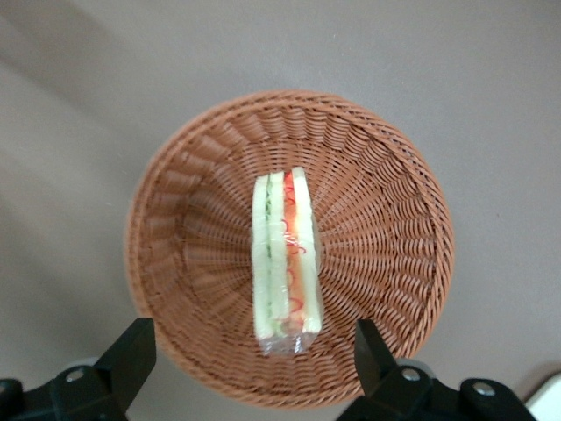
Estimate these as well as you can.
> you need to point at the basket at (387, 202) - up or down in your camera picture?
Up
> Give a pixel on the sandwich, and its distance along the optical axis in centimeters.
(285, 263), 24.9 cm
